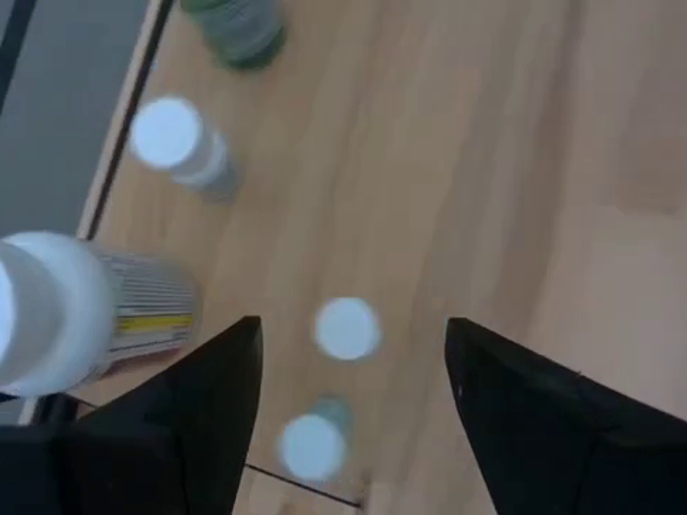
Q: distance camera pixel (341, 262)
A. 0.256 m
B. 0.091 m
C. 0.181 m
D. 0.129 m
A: A. 0.256 m
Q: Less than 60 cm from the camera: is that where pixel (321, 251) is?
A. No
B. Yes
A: B. Yes
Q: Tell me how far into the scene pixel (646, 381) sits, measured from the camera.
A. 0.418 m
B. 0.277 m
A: B. 0.277 m
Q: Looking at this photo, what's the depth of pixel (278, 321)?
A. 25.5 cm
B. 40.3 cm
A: A. 25.5 cm
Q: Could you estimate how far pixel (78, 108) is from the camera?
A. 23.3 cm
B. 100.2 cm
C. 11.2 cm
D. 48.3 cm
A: B. 100.2 cm
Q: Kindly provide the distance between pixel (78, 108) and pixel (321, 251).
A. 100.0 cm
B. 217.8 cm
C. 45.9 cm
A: A. 100.0 cm
